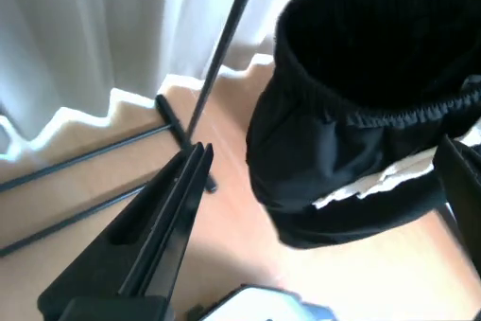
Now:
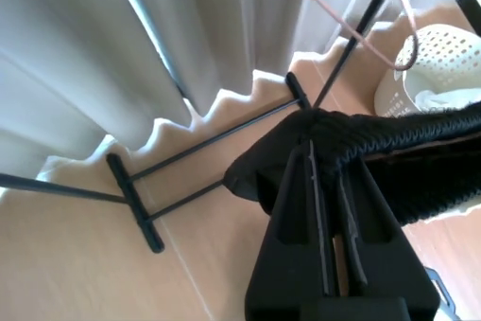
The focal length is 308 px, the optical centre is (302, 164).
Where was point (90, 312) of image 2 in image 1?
out of view
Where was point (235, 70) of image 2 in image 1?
[81, 80]
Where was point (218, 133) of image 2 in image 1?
[56, 163]
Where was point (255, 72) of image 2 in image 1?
[114, 91]
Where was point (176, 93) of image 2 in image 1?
out of view
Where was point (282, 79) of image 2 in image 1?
[150, 102]
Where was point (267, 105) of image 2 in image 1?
[130, 131]
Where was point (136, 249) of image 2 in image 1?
out of view
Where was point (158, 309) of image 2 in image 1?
out of view
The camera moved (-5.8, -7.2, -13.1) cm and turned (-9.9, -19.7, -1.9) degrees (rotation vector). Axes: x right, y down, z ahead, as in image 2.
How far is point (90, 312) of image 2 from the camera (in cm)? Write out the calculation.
Same point in image 1: out of view, so can't triangulate
Depth by eye ≈ 104.8 cm
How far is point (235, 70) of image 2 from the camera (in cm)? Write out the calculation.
Same point in image 1: (81, 80)
Lens distortion: too large to triangulate
Depth by eye ≈ 105.2 cm
